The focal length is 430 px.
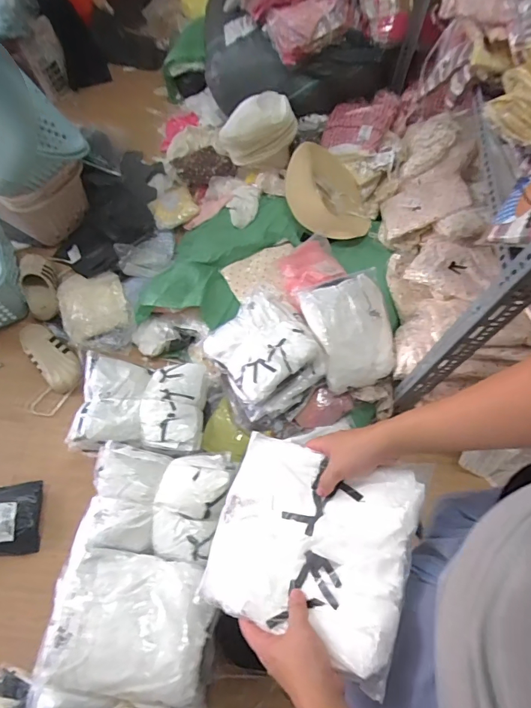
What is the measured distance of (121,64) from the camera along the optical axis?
191.6 centimetres

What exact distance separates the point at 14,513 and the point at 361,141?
162.0 centimetres

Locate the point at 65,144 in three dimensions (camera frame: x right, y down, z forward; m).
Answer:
(-0.645, -0.674, 1.369)

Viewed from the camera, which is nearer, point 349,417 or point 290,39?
point 349,417

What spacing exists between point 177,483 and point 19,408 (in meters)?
0.643

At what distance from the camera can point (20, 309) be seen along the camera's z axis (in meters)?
1.386

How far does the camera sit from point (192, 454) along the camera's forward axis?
3.722 feet

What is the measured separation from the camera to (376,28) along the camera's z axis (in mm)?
1469

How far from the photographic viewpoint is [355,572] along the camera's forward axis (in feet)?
1.573

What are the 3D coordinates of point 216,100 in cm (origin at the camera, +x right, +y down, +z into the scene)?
(-18.9, -98.1, 164.4)

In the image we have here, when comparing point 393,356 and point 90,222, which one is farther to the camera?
point 90,222

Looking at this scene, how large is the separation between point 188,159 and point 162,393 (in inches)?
37.45

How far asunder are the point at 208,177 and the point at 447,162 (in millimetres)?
829

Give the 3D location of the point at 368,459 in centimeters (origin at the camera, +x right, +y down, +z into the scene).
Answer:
(11.6, 11.9, 47.7)

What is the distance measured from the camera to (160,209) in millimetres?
1593

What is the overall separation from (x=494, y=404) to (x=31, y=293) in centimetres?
144.9

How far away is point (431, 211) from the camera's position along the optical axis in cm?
133.2

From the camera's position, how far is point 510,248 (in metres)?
0.697

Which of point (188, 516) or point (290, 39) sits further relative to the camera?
point (290, 39)

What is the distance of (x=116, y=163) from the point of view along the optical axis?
1.625 m

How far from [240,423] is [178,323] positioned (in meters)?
0.408

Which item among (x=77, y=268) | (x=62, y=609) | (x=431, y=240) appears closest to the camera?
(x=62, y=609)

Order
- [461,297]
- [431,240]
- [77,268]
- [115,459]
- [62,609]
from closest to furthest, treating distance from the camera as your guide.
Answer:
[62,609] → [115,459] → [461,297] → [431,240] → [77,268]
